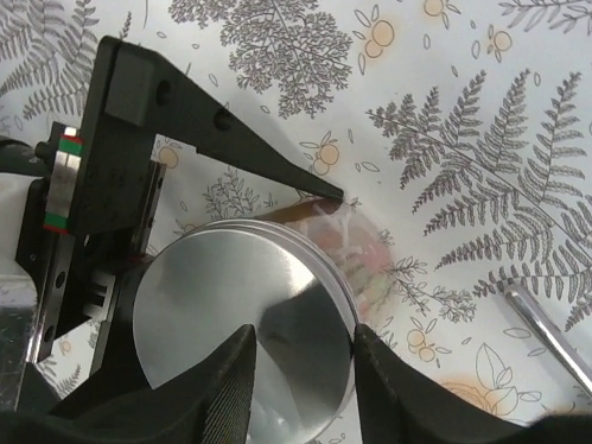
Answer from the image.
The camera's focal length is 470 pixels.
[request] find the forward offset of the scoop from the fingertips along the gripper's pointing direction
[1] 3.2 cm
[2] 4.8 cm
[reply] 2
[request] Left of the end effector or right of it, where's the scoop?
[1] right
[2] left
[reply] 1
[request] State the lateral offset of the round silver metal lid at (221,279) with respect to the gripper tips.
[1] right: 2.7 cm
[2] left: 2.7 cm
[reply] 2
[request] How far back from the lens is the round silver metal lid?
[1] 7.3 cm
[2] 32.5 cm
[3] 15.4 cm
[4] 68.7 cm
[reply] 3
